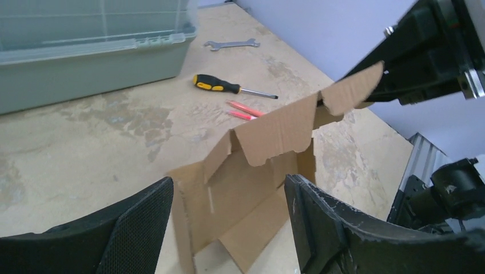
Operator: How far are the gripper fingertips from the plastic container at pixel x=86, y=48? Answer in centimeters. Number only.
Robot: 30.2
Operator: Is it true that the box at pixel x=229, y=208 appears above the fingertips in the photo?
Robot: no
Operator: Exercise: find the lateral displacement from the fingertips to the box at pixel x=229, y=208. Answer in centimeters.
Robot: 1.1 left
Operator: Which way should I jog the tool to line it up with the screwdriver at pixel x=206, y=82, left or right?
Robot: left
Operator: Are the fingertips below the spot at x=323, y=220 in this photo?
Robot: no
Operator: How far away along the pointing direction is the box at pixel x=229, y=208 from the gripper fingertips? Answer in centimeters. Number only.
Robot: 5.0
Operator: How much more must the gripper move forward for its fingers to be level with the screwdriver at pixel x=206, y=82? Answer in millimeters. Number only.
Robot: 334
